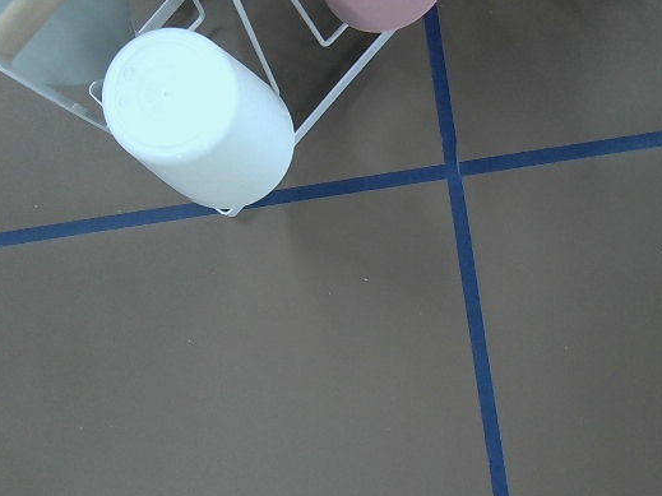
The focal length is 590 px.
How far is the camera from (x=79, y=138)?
0.429 m

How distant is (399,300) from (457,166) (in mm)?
96

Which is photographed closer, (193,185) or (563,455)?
(193,185)

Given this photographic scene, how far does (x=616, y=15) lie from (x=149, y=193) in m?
0.334

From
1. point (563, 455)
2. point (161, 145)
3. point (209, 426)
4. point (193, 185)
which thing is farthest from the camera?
point (209, 426)

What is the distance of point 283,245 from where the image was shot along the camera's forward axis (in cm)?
40.4

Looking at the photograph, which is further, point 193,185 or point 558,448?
point 558,448

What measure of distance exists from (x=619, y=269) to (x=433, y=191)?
130mm

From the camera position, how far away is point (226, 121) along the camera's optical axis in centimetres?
24.7

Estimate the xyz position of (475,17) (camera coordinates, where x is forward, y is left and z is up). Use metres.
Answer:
(0.396, -0.096, 0.154)

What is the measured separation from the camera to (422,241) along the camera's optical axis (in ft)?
1.284

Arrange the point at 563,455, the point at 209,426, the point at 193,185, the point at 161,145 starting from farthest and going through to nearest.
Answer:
the point at 209,426 → the point at 563,455 → the point at 193,185 → the point at 161,145

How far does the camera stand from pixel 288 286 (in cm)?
40.2

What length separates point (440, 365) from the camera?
1.261 feet

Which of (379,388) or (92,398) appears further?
(92,398)

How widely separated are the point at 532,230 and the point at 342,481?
0.681ft

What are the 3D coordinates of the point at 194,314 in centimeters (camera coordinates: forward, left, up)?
(40.9, 9.3, -4.5)

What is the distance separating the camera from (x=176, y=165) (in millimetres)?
250

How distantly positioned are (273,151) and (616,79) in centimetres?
23.9

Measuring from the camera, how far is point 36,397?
421 mm

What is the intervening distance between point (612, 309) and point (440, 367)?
0.382 feet

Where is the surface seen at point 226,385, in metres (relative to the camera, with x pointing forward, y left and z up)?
(0.403, 0.071, -0.093)

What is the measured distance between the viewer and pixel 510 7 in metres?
0.393
